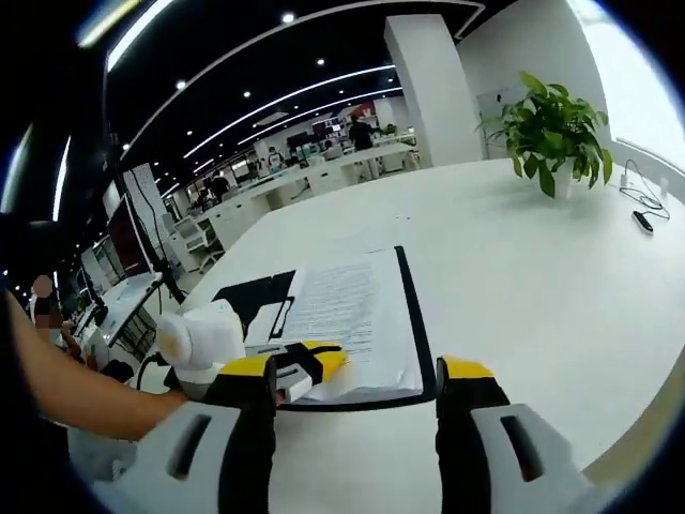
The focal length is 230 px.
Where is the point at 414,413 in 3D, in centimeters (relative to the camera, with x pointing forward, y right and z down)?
(18.1, 6.2, 14.9)

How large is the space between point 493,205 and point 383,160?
15.427ft

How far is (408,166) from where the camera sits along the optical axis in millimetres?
4583

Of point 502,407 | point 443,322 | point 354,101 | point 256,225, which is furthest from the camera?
point 354,101

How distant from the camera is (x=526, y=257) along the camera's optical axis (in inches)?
11.99

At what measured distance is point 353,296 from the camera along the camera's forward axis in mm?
348

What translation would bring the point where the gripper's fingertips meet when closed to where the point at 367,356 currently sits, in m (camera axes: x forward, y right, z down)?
(0.120, 0.014, 0.046)

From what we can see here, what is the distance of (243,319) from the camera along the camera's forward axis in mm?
398

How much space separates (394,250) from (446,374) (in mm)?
345

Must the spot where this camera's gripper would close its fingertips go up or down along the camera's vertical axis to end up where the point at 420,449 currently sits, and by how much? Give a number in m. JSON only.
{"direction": "down", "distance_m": 0.108}

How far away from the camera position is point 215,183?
4253mm

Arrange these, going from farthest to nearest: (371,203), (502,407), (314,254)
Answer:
(371,203)
(314,254)
(502,407)

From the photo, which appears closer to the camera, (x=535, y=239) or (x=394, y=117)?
(x=535, y=239)

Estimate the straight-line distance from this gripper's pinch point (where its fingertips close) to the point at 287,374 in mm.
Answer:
109

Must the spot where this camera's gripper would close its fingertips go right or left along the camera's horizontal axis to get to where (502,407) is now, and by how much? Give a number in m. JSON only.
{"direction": "right", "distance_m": 0.067}

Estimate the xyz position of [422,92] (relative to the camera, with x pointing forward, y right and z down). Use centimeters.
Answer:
(198.5, 81.8, -197.3)

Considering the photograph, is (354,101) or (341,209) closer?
(341,209)

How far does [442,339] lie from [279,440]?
22.4 centimetres

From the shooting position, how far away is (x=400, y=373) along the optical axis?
0.213 metres

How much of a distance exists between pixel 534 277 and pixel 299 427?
380 millimetres

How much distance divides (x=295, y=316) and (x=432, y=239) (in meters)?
0.307

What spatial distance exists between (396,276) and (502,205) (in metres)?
0.389

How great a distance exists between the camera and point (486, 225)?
42.8cm

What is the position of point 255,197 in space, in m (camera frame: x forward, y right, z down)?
(2.556, -1.201, -0.810)

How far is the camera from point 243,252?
752 millimetres

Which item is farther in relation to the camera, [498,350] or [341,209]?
[341,209]

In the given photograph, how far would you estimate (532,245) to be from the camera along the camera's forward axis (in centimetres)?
32.1
